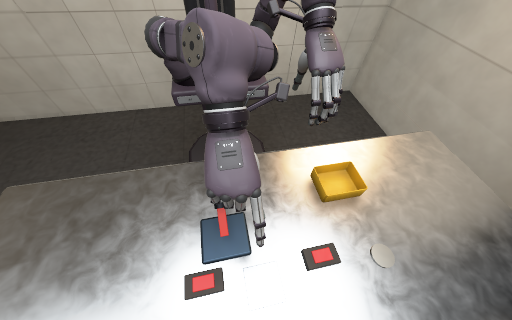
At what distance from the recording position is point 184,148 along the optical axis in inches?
73.89

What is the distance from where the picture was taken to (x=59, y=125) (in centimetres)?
199.0

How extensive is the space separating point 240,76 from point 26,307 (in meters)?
0.685

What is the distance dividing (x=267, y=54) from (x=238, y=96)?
8.3 centimetres

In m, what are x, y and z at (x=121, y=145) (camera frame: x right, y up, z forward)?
(-1.271, 0.137, 1.866)

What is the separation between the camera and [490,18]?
48.20 inches

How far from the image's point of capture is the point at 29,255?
1.652ft

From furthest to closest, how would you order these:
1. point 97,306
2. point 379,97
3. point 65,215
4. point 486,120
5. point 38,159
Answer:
point 379,97 > point 38,159 > point 486,120 > point 65,215 > point 97,306

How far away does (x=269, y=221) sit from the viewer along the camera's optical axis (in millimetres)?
584

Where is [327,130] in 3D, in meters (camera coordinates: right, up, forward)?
(0.764, 0.315, 2.111)

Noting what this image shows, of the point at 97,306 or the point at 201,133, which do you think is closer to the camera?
the point at 97,306

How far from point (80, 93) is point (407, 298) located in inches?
107.19

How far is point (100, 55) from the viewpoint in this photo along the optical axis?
171.4cm

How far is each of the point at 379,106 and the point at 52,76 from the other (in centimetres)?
319.1

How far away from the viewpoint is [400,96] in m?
1.892

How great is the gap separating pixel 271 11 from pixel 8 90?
105.40 inches

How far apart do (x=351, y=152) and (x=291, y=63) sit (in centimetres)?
170.5

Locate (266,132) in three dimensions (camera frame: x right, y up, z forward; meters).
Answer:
(0.109, 0.286, 2.054)

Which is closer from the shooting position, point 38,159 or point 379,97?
point 38,159

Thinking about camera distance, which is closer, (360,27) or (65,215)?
(65,215)

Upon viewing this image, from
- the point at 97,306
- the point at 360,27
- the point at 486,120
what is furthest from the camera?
the point at 360,27

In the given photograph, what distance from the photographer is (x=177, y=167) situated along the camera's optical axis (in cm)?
68.6

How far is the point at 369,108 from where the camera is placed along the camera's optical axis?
7.537ft
